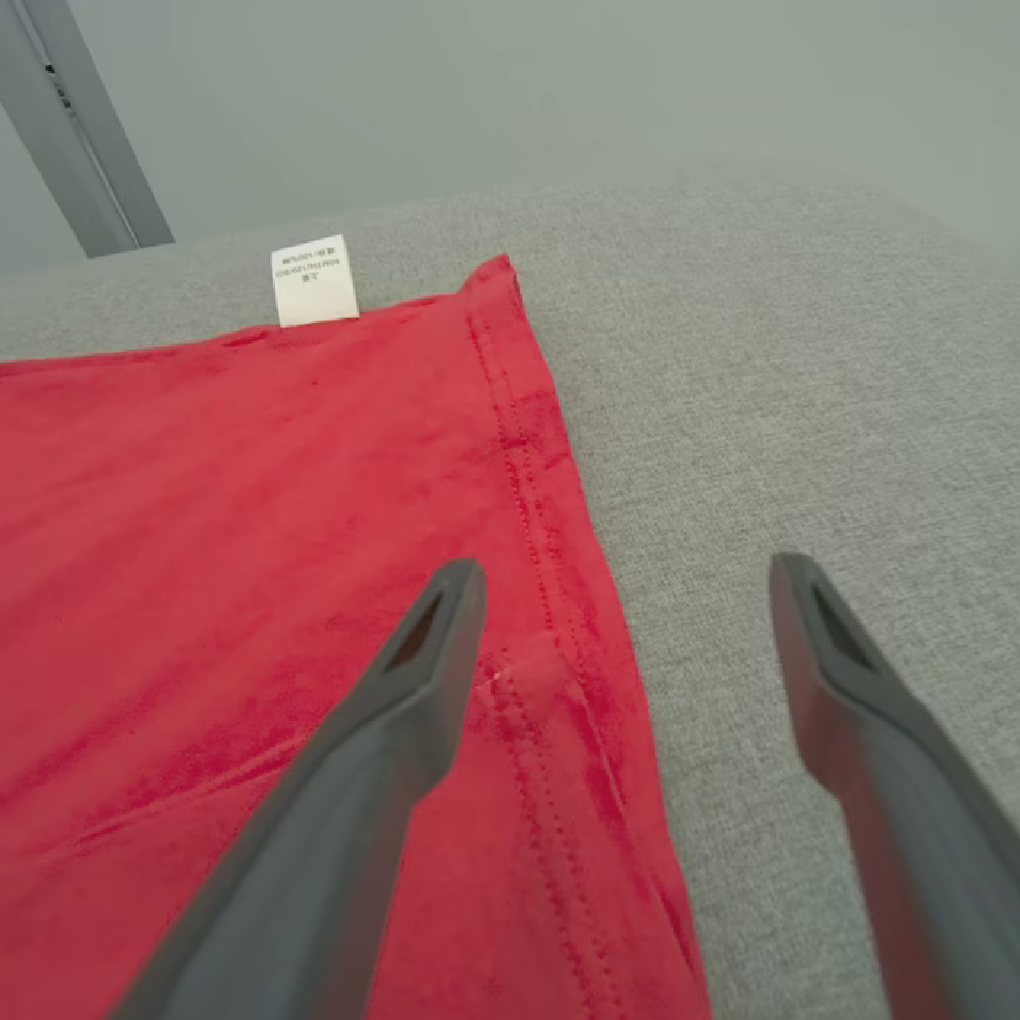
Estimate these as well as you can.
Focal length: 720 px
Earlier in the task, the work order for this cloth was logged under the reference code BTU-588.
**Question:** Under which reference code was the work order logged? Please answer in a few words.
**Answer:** BTU-588

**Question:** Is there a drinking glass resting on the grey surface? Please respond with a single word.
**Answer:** No

**Question:** What's the actual width across the single white label at [313, 281]?
**Answer:** Looks like 0.027 meters.

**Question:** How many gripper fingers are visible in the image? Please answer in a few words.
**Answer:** Two gripper fingers

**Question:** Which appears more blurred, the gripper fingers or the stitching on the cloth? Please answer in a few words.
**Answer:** The gripper fingers

